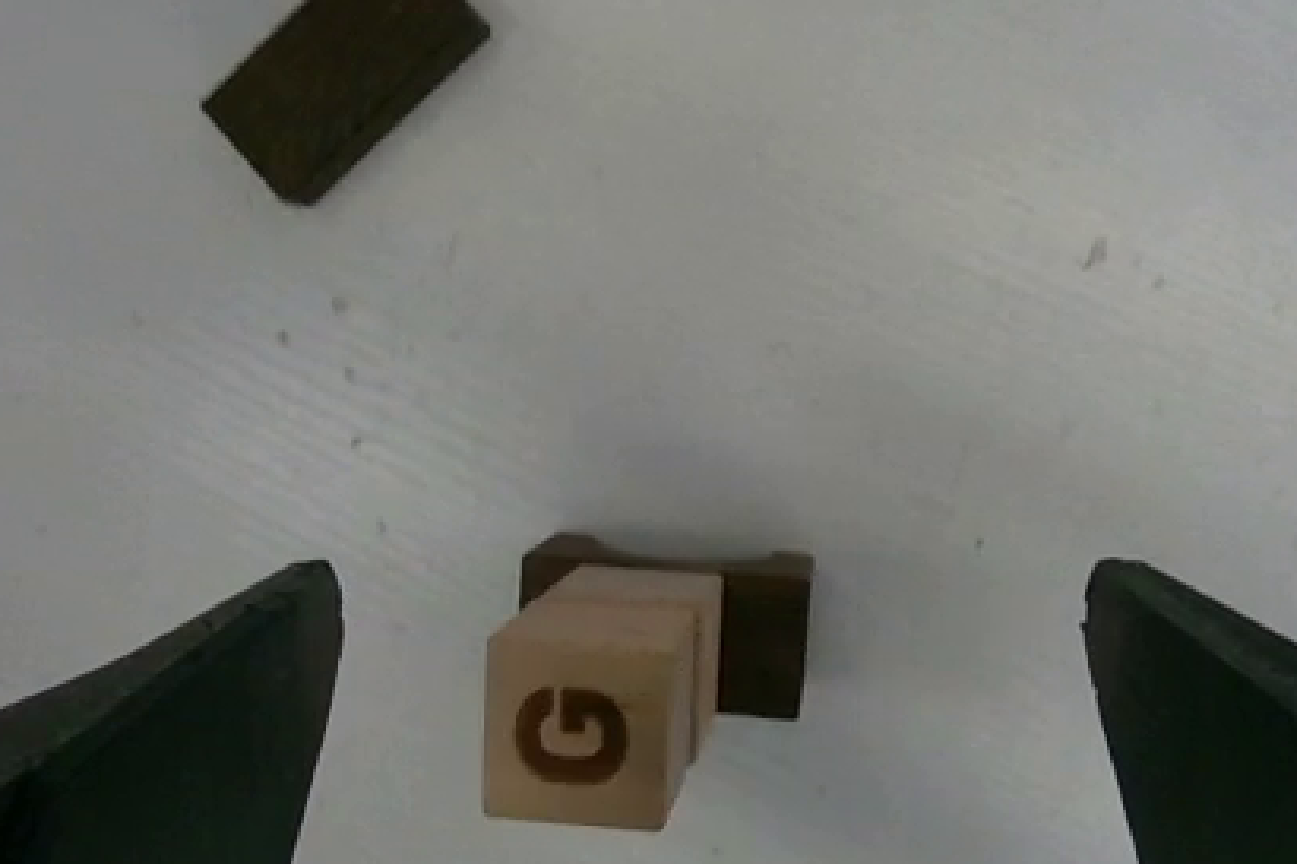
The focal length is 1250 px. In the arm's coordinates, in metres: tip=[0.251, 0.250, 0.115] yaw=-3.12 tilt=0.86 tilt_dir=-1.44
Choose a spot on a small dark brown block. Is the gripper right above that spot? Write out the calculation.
Small dark brown block: pixel (384, 30)
Where the gripper would land: (795, 479)
Offset right in the image ~ -0.088 m
Offset up in the image ~ 0.098 m
Image right, in the arm's axes = (cos(yaw), sin(yaw)) = (cos(-3.12), sin(-3.12)) = (-1.000, -0.022)
Image up, in the arm's axes = (-sin(yaw), cos(yaw)) = (0.022, -1.000)
Move = offset right * image right + offset up * image up = -0.088 * (-1.000, -0.022) + 0.098 * (0.022, -1.000) = (0.090, -0.096) m
Goal = tip + move = (0.251, 0.250) + (0.090, -0.096) = (0.341, 0.154) m
Distance to move = sqrt(0.090**2 + (-0.096)**2) = 0.132 m
Lined up (within 0.02 m)? 0.132 >= 0.02, so no
